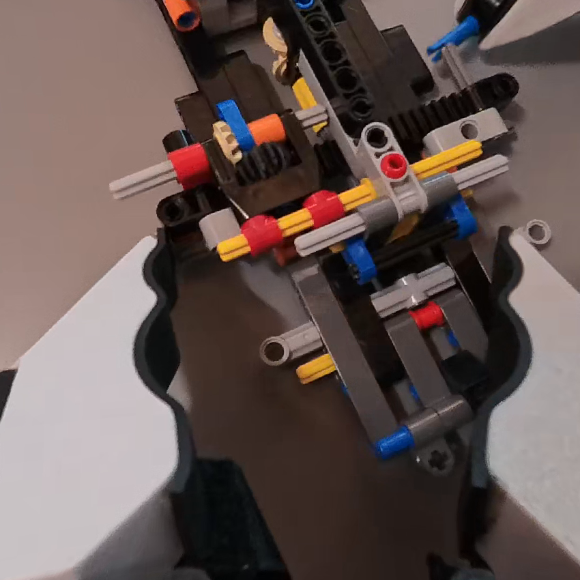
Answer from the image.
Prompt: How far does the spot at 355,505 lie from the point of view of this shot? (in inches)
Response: 5.5

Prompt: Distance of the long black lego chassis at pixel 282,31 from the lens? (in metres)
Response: 0.147

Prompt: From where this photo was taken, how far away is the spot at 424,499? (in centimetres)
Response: 13.9

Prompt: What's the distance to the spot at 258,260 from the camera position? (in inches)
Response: 6.1

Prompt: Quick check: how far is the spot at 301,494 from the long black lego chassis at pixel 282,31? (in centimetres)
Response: 12.1

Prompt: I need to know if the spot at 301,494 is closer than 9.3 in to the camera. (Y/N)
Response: Y.

